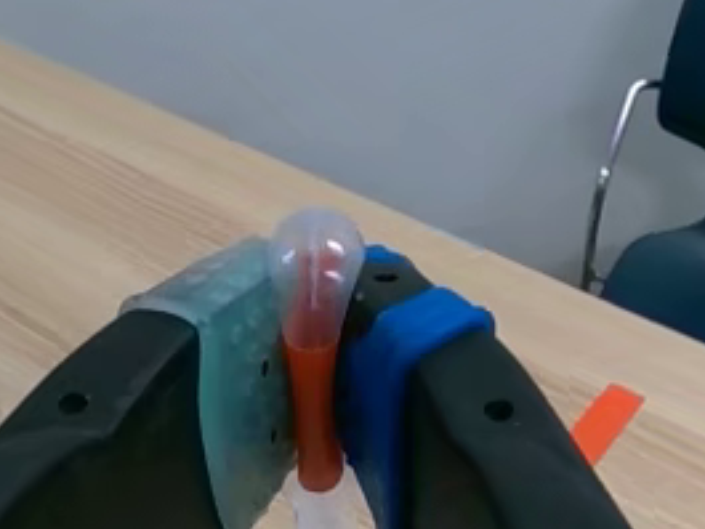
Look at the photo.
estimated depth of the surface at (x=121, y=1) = 111.0 cm
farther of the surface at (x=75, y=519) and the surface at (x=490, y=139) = the surface at (x=490, y=139)
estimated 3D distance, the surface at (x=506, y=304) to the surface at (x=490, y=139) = 66.1 cm
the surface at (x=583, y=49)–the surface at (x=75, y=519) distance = 112.2 cm
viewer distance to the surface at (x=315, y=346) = 11.0 cm
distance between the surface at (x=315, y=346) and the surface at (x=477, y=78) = 108.4 cm
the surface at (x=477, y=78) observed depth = 116.2 cm
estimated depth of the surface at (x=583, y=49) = 113.7 cm
